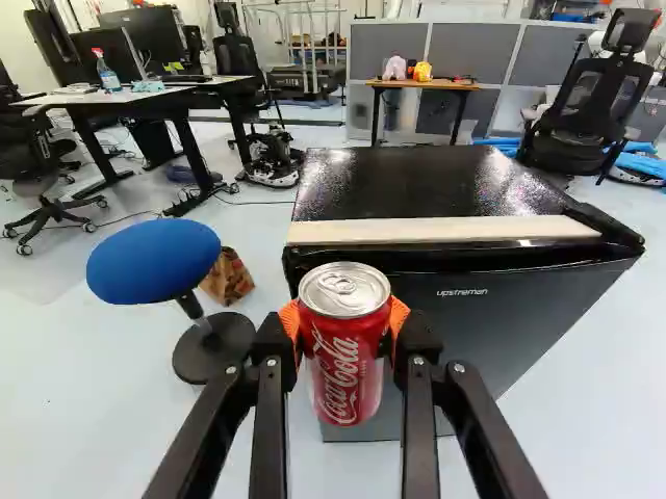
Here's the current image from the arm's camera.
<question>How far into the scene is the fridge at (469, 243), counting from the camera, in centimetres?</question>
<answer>Around 32.3 centimetres.</answer>
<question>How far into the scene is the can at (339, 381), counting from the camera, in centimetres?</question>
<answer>Around 16.5 centimetres.</answer>
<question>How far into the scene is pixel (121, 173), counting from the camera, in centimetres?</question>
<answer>Around 255.7 centimetres.</answer>
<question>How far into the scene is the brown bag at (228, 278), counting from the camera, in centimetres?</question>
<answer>Around 113.6 centimetres.</answer>
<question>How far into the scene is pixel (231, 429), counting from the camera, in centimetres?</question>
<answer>Around 11.7 centimetres.</answer>
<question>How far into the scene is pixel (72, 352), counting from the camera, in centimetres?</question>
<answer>Around 105.7 centimetres.</answer>
